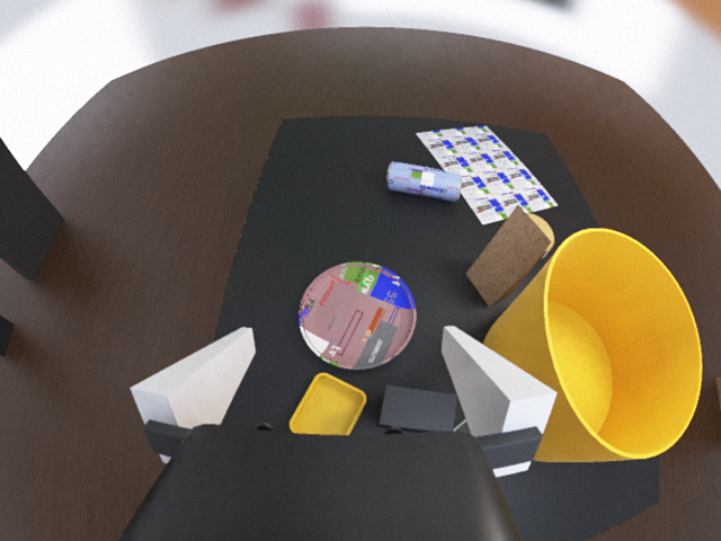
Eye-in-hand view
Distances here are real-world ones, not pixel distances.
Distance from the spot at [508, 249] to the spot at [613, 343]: 25 cm
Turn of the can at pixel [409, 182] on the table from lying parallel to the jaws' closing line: 13 degrees
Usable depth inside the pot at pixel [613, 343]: 18 cm
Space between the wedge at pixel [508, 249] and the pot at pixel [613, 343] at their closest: 2 cm
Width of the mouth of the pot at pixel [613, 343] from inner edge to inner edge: 25 cm
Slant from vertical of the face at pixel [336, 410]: 90 degrees
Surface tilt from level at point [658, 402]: 90 degrees
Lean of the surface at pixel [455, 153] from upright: 90 degrees
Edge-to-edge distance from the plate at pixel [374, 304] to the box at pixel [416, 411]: 4 cm
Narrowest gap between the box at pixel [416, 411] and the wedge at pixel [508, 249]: 16 cm
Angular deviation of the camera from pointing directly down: 31 degrees
